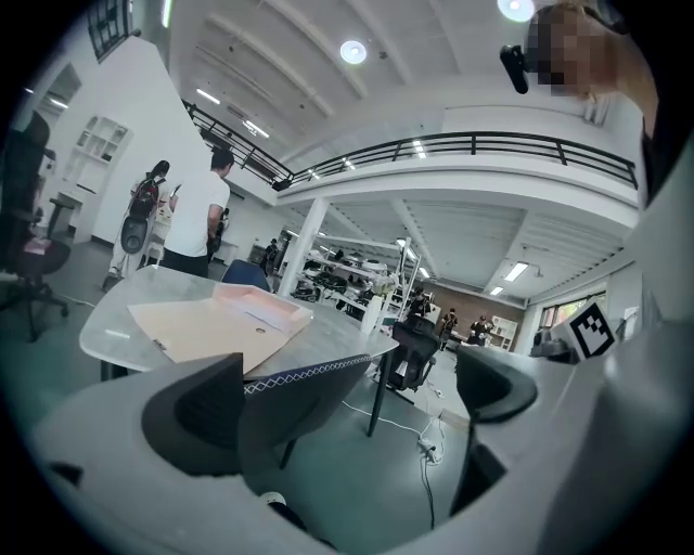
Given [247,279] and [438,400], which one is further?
[438,400]

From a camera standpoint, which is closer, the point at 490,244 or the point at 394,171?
the point at 394,171

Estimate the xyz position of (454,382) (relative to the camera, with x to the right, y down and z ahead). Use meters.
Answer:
(2.155, 2.278, 2.723)

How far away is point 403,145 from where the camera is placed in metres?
2.519

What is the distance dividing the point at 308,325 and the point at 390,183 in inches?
88.22

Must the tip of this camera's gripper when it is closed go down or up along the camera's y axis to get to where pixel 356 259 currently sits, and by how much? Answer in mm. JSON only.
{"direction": "up", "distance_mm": 265}

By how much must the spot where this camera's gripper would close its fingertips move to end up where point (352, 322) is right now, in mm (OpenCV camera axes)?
(0, 259, 906)

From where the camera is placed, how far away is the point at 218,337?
293mm

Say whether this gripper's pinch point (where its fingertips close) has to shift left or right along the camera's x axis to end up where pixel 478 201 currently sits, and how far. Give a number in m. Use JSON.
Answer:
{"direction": "right", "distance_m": 1.487}

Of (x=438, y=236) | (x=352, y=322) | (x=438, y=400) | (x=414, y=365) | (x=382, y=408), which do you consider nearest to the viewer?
(x=352, y=322)

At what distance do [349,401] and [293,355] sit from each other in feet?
3.929

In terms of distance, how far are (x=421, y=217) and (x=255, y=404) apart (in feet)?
11.157

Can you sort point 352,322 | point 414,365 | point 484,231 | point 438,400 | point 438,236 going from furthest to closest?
1. point 438,236
2. point 484,231
3. point 438,400
4. point 414,365
5. point 352,322

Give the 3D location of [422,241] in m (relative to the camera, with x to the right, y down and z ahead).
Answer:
(1.728, -0.795, 3.793)

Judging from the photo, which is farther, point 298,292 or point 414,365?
point 298,292

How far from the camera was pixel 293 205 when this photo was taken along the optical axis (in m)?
4.279

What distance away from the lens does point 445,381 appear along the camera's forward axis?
2.701 metres

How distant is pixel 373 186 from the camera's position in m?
2.330

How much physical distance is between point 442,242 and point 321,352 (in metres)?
3.891

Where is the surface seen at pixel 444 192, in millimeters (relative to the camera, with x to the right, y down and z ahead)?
(1122, -990, 1723)

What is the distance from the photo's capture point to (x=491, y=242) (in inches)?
101.59

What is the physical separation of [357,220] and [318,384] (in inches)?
175.37

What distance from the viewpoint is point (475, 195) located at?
1499 millimetres

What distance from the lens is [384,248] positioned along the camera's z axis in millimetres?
2285

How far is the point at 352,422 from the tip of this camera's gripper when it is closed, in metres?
1.334

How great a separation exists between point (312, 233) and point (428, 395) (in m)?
3.483

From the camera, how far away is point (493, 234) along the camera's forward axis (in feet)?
7.700
